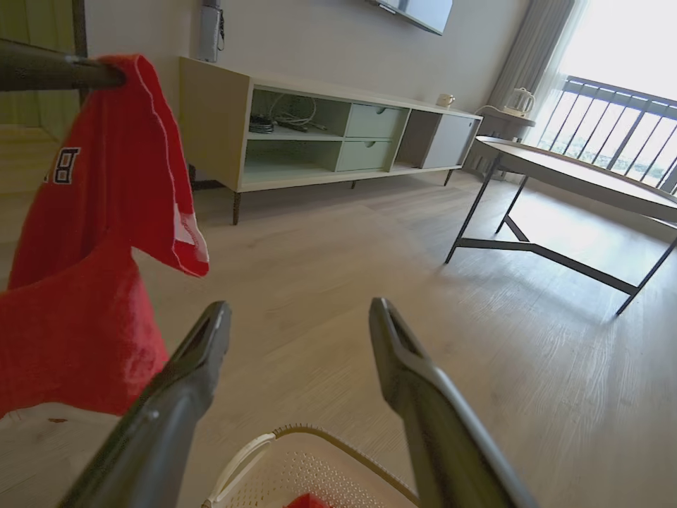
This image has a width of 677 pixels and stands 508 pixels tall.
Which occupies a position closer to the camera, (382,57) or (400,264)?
(400,264)

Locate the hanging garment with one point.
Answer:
[84,281]

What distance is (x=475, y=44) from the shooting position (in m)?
2.696

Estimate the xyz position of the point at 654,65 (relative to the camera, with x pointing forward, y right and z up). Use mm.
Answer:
(2880, 2453, 1462)

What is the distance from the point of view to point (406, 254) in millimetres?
1456

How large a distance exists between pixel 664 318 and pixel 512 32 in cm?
259.0

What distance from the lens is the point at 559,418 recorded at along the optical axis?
0.878 metres

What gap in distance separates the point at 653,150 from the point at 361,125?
2.784m

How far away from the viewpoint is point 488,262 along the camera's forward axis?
5.208 ft

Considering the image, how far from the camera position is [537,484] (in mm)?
696

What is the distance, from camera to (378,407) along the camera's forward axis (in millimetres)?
747

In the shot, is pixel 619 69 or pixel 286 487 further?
pixel 619 69

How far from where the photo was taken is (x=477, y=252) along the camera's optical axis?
166.6 centimetres

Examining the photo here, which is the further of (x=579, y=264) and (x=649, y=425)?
(x=579, y=264)

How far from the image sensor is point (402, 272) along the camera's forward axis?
4.303 feet

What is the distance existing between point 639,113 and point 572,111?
17.69 inches

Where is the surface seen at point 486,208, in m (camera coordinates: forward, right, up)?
(2.367, 0.939, 0.293)

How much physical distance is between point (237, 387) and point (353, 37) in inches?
70.04
